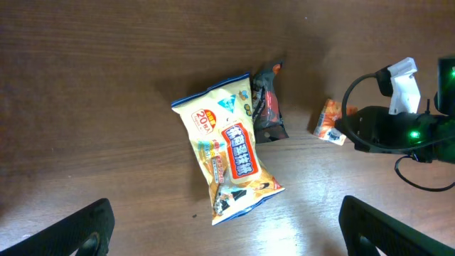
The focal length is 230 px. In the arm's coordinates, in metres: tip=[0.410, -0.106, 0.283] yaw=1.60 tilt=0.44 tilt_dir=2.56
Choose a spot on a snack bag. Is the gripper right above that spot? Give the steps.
Snack bag: at (215, 113)
Where the gripper would land: (180, 131)
Error right in the image ≈ 0.052 m
Error up in the image ≈ 0.030 m
Image right, in the arm's axes = (cos(yaw), sin(yaw)) = (cos(1.60), sin(1.60)) = (-0.029, 1.000)
Image up, in the arm's axes = (-sin(yaw), cos(yaw)) = (-1.000, -0.029)
Move = error right × image right + error up × image up = 0.052 × (-0.029, 1.000) + 0.030 × (-1.000, -0.029) = (-0.032, 0.051) m
Target = tip + move = (0.410, -0.106) + (-0.032, 0.051) = (0.378, -0.055) m
Distance to move = √((-0.032)² + 0.051²) = 0.060 m
Lined up (within 0.02 m)? 0.060 ≥ 0.02, so no
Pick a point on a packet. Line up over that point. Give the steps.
Packet: at (267, 120)
Where the gripper would land: (180, 131)
Error right in the image ≈ 0.140 m
Error up in the image ≈ 0.019 m
Image right, in the arm's axes = (cos(yaw), sin(yaw)) = (cos(1.60), sin(1.60)) = (-0.029, 1.000)
Image up, in the arm's axes = (-sin(yaw), cos(yaw)) = (-1.000, -0.029)
Move = error right × image right + error up × image up = 0.140 × (-0.029, 1.000) + 0.019 × (-1.000, -0.029) = (-0.023, 0.139) m
Target = tip + move = (0.410, -0.106) + (-0.023, 0.139) = (0.387, 0.033) m
Distance to move = √((-0.023)² + 0.139²) = 0.141 m
Lined up already (within 0.02 m)? 0.141 ≥ 0.02, so no
